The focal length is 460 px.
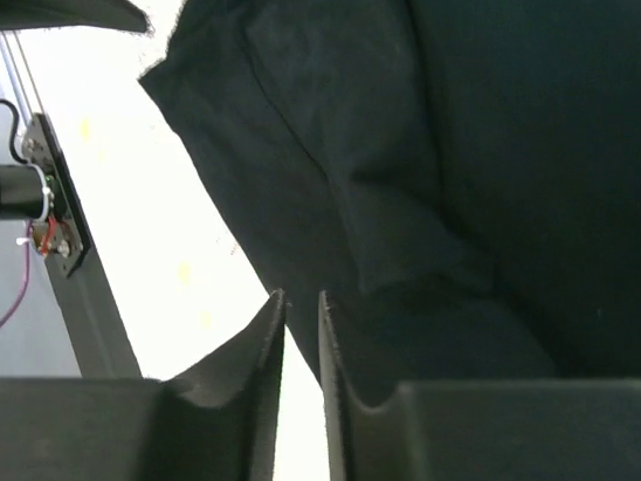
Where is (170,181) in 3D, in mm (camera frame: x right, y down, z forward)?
(-123, -48, 372)

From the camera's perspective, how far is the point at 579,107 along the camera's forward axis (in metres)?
0.18

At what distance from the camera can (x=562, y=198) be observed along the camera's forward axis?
0.19 meters

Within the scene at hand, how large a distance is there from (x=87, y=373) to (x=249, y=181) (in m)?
0.34

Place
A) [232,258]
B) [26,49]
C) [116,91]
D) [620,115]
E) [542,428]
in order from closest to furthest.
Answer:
[542,428]
[620,115]
[232,258]
[116,91]
[26,49]

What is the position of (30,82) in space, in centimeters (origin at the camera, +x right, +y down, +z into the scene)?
(-35.7, -19.5, 55.0)

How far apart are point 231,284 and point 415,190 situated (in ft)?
0.56

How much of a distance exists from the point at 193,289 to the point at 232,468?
316mm

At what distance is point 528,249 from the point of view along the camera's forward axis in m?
0.20

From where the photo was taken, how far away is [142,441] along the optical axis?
0.107 feet

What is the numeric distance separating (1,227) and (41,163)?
0.682 feet

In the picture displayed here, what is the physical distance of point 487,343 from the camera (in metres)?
0.21

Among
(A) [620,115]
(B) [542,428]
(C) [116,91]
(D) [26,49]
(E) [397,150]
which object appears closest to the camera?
(B) [542,428]

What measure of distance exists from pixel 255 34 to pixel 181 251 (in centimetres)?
17.5

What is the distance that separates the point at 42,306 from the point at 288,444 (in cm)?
42.6

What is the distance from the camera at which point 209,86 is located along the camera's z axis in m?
0.31

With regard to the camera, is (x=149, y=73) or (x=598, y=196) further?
(x=149, y=73)

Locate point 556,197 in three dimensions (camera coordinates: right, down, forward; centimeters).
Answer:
(9.7, -1.8, 19.2)

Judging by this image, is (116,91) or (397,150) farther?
(116,91)

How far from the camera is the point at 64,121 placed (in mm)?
493

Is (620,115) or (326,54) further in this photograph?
(326,54)

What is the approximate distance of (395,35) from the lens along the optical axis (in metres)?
0.22

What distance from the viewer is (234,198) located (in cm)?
31.4
